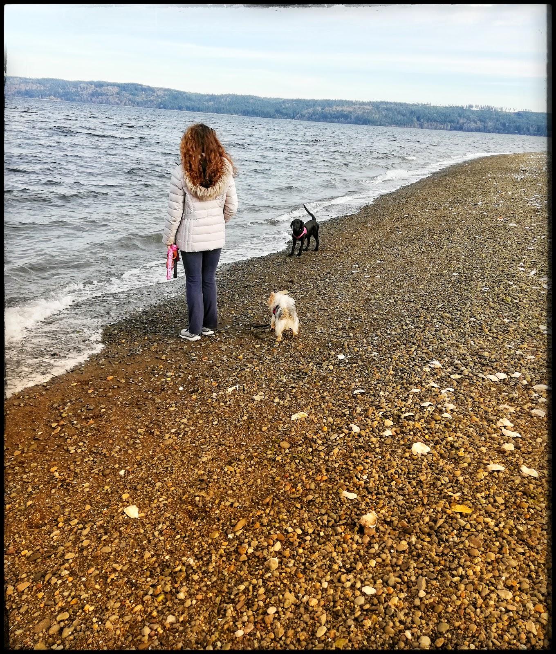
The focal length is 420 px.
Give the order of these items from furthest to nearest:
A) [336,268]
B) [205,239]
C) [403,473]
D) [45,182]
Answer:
[45,182] > [336,268] > [205,239] > [403,473]

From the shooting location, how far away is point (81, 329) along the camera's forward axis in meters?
7.29

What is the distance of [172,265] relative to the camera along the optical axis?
6.29 meters

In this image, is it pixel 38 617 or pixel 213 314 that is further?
pixel 213 314

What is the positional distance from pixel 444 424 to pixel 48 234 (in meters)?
12.9

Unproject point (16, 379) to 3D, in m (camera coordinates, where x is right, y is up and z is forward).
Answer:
(-3.53, -0.70, 5.66)

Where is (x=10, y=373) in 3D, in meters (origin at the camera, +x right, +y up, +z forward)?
(-3.70, -0.64, 5.80)

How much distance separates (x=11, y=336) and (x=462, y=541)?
7.06 meters

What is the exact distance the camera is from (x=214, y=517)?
3.42 meters

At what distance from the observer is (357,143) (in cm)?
5853

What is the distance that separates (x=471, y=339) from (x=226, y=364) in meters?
3.54

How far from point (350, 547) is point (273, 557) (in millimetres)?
570

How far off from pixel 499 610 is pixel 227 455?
8.09 feet

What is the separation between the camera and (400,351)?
589cm

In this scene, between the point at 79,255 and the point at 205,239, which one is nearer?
the point at 205,239

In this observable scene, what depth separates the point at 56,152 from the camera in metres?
27.5

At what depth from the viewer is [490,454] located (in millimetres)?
3895

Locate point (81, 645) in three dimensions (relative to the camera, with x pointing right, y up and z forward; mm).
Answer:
(-1202, -1943, 2559)

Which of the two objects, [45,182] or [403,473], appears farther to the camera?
[45,182]

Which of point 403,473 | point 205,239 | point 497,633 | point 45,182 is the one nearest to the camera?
point 497,633

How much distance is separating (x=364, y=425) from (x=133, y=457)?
2.36 m

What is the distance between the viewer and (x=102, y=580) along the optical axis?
294 centimetres

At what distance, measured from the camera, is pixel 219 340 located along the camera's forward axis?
259 inches
